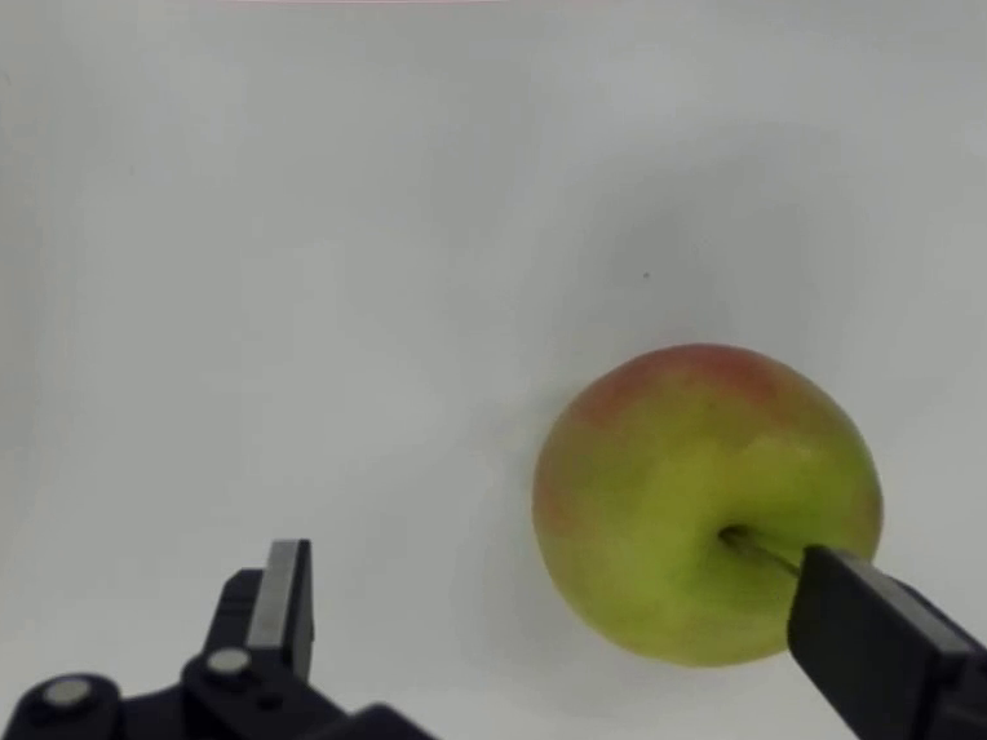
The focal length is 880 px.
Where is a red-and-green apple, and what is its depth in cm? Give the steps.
Pixel: (685, 478)
Edge pixels: (586, 621), (813, 383)
Size in pixels = √((813 - 586)² + (621 - 383)²) = 329 px
Physical size ≈ 6.5 cm
Distance from the camera = focal length × physical size / size in pixels = 880 × 6.5 / 329 = 17.4 cm
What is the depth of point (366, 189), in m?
0.213
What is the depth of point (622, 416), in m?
0.174
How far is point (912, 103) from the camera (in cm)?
21.0
